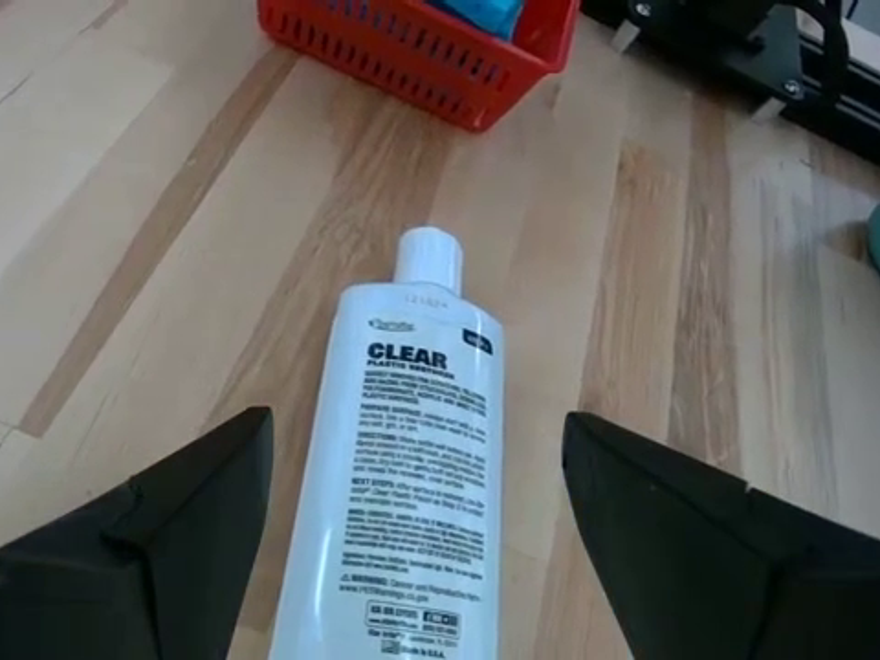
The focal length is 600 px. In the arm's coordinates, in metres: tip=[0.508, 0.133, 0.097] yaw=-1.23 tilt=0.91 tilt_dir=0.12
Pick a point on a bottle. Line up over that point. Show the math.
Bottle: pixel (389, 587)
Spot straight below the gripper: (326, 525)
Offset right in the image ≈ 0.017 m
Offset up in the image ≈ -0.017 m
Image right, in the arm's axes = (cos(yaw), sin(yaw)) = (cos(-1.23), sin(-1.23)) = (0.334, -0.942)
Image up, in the arm's axes = (-sin(yaw), cos(yaw)) = (0.942, 0.334)
Move = offset right × image right + offset up × image up = 0.017 × (0.334, -0.942) + (-0.017) × (0.942, 0.334) = (-0.010, -0.022) m
Target = tip + move = (0.508, 0.133) + (-0.010, -0.022) = (0.498, 0.111) m
Distance to move = √((-0.010)² + (-0.022)²) = 0.024 m
Already lined up (within 0.02 m)? 0.024 ≥ 0.02, so no
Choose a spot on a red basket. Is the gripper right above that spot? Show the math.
Red basket: pixel (393, 43)
Spot straight below the gripper: (326, 525)
Offset right in the image ≈ 0.021 m
Offset up in the image ≈ 0.214 m
Image right, in the arm's axes = (cos(yaw), sin(yaw)) = (cos(-1.23), sin(-1.23)) = (0.334, -0.942)
Image up, in the arm's axes = (-sin(yaw), cos(yaw)) = (0.942, 0.334)
Move = offset right × image right + offset up × image up = 0.021 × (0.334, -0.942) + 0.214 × (0.942, 0.334) = (0.209, 0.052) m
Target = tip + move = (0.508, 0.133) + (0.209, 0.052) = (0.717, 0.185) m
Distance to move = √(0.209² + 0.052²) = 0.215 m
Lined up (within 0.02 m)? 0.215 ≥ 0.02, so no
